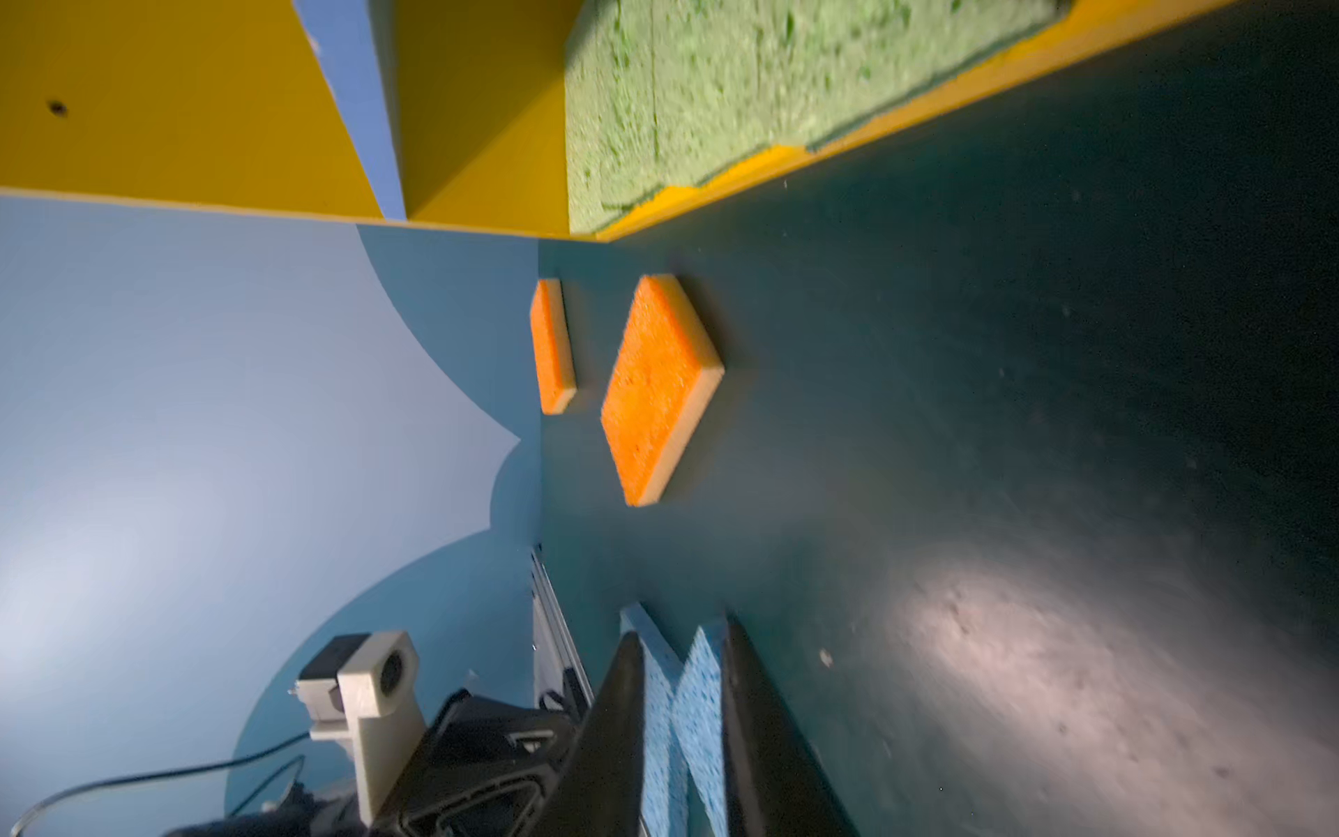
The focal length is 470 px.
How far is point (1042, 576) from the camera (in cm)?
11.1
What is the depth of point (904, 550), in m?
0.143
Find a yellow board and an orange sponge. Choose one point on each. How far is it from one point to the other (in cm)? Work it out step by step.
Yellow board: at (202, 117), depth ~ 23.7 cm
Orange sponge: at (667, 367), depth ~ 23.5 cm
Gap across the image ~ 26.3 cm
Depth gap = 23.7 - 23.5 = 0.2 cm
Distance = sqrt(gap across the image**2 + depth gap**2) = sqrt(26.3**2 + 0.2**2) = 26.3 cm
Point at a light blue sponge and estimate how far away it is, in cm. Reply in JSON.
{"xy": [662, 762], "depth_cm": 28.3}
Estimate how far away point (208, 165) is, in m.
0.241
